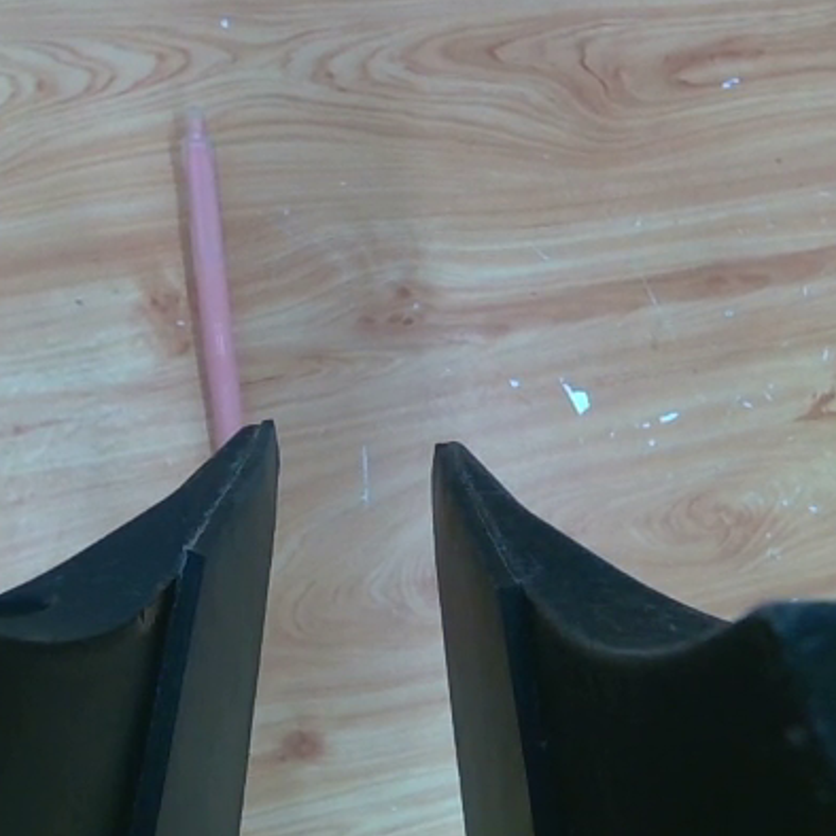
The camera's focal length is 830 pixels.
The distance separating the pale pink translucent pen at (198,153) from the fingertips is 19.4 cm.
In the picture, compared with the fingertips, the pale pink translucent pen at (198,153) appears higher.
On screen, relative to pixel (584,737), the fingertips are higher.
